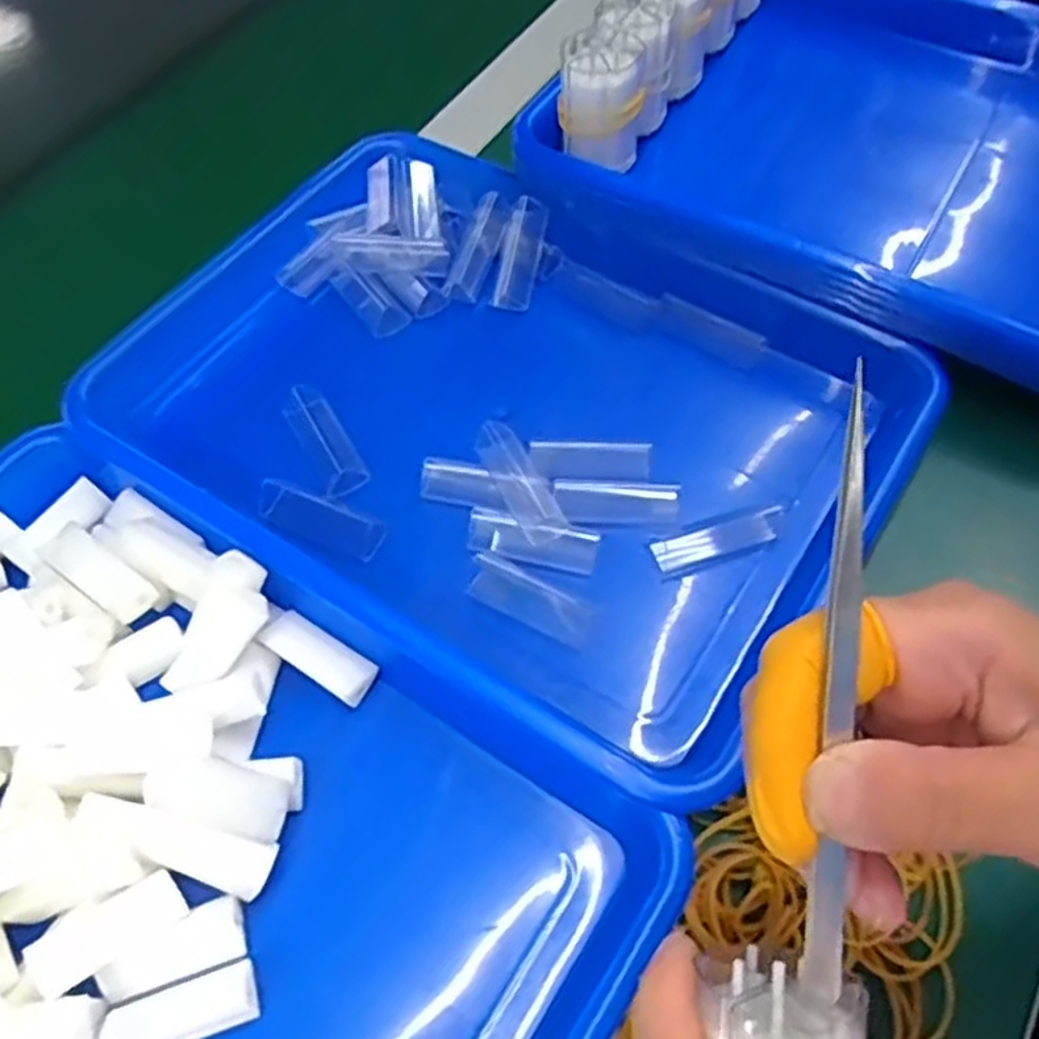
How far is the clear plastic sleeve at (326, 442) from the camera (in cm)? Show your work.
Edges: (294, 386), (351, 492)
Physical span ≈ 5.3 cm
Apparent span = √((351 − 294)² + (492 − 386)²) = 120 px
Focal length ≈ 880 px
Depth = focal length × physical span ÷ apparent span = 880 × 5.3 ÷ 120 = 38.9 cm
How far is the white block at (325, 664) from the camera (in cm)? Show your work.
Edges: (269, 621), (368, 691)
Physical span ≈ 4.8 cm
Apparent span = √((368 − 269)² + (691 − 621)²) = 121 px
Depth = focal length × physical span ÷ apparent span = 880 × 4.8 ÷ 121 = 34.9 cm
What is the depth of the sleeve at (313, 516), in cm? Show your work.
Edges: (259, 497), (378, 548)
Physical span ≈ 5.5 cm
Apparent span = √((378 − 259)² + (548 − 497)²) = 129 px
Depth = focal length × physical span ÷ apparent span = 880 × 5.5 ÷ 129 = 37.5 cm
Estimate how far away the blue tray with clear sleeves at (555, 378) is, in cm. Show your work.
Edges: (61, 399), (740, 783)
Physical span ≈ 36.6 cm
Apparent span = √((740 − 61)² + (783 − 399)²) = 780 px
Depth = focal length × physical span ÷ apparent span = 880 × 36.6 ÷ 780 = 41.3 cm
